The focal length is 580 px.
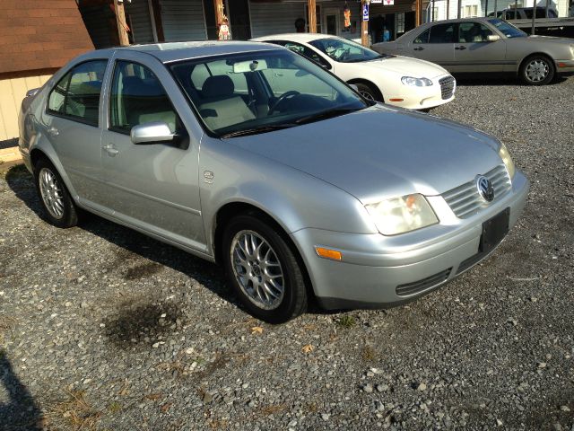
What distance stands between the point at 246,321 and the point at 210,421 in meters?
0.94

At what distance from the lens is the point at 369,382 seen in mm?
3000

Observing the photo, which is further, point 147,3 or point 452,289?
point 147,3

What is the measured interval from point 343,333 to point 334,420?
2.53 ft

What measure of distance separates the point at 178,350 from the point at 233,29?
1971 cm

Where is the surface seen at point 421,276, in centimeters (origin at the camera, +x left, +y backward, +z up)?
(-71, -304, -32)

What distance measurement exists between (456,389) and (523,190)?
58.7 inches

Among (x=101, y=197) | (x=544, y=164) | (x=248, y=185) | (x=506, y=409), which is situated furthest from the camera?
(x=544, y=164)

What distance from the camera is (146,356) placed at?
11.1ft

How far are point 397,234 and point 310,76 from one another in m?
2.09

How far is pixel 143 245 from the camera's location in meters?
5.09

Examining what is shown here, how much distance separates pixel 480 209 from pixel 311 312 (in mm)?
1224

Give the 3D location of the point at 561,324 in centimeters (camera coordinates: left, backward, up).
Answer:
(-160, -337, -63)

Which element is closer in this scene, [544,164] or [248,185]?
[248,185]

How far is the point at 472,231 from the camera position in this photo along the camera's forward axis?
3189 mm

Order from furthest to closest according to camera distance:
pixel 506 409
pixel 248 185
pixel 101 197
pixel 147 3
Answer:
1. pixel 147 3
2. pixel 101 197
3. pixel 248 185
4. pixel 506 409

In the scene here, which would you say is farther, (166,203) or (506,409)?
(166,203)

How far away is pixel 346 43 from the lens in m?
10.7

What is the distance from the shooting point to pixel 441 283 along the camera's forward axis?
126 inches

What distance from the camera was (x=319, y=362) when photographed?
321 cm

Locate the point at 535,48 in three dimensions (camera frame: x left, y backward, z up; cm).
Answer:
(-511, -1190, 343)

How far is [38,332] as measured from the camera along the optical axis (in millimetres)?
3781

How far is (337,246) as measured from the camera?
303cm
